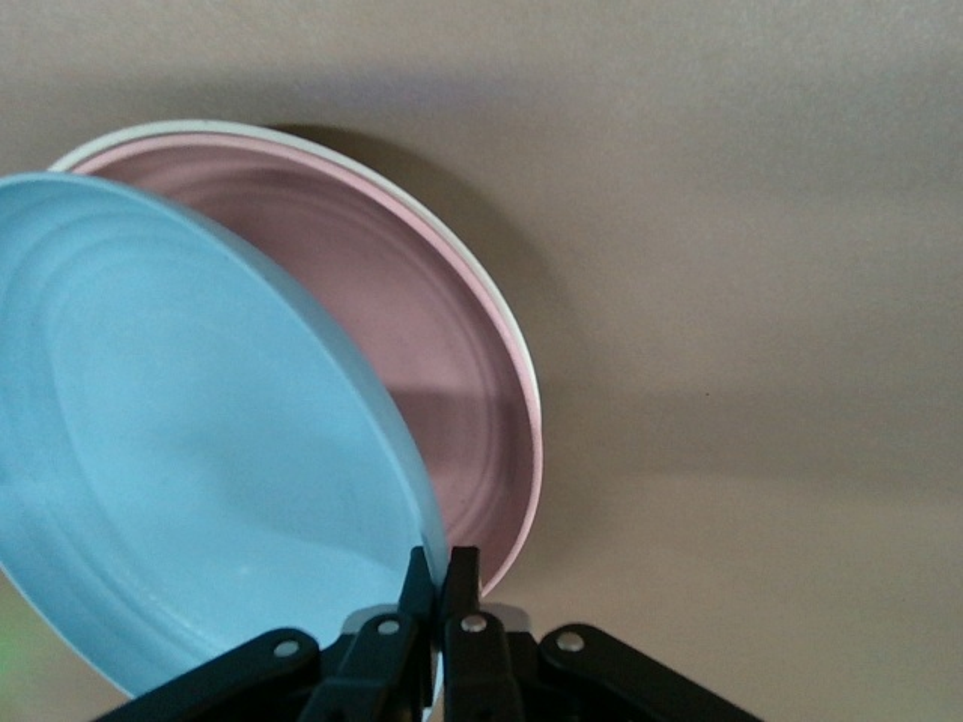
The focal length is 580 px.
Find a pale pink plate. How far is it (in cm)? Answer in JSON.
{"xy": [382, 263], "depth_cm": 19.1}
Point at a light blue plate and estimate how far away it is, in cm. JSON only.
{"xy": [215, 482], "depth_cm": 18.5}
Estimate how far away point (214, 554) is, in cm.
19.6
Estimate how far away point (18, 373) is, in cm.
17.9
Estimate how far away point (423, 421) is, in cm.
21.7
